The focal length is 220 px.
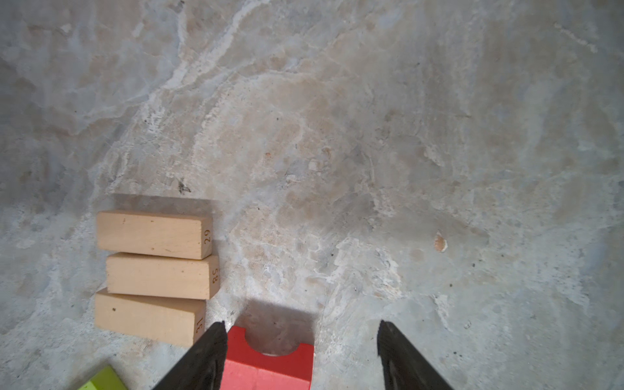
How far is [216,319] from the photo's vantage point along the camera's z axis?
162 mm

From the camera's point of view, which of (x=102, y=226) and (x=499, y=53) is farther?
(x=102, y=226)

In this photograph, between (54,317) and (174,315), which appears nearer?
(174,315)

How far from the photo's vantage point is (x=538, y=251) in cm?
13.3

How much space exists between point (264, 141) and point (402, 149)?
88 millimetres

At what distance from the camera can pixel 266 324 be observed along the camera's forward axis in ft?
0.518

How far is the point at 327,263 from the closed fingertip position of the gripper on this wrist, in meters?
0.059

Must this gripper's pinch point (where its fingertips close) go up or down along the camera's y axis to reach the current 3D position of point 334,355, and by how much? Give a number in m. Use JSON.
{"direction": "down", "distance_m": 0.046}

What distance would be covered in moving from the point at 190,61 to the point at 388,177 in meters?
0.148

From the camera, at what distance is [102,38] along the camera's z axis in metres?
0.150

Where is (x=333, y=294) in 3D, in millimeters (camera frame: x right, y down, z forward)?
(22, 55, 150)

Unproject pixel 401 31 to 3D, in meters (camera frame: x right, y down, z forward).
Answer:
(0.059, -0.098, 0.130)

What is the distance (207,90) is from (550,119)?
20.8 centimetres

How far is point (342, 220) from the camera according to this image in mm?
144

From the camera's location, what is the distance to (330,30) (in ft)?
0.439

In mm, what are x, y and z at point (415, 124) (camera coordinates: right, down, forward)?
(69, -48, 134)

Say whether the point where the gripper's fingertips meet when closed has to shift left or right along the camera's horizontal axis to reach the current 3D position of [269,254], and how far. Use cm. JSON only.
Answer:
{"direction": "left", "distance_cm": 2.2}

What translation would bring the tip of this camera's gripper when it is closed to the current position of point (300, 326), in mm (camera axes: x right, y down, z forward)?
(0, 27, 61)

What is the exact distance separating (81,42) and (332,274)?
228 millimetres

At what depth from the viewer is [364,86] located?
13.5 centimetres

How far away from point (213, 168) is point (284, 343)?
0.415 ft

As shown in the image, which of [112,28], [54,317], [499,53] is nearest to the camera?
[499,53]

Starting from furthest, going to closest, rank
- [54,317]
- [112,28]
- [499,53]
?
1. [54,317]
2. [112,28]
3. [499,53]

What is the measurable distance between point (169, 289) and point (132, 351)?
0.075 meters

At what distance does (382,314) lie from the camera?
14.8cm

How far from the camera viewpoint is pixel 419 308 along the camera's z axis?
0.474ft
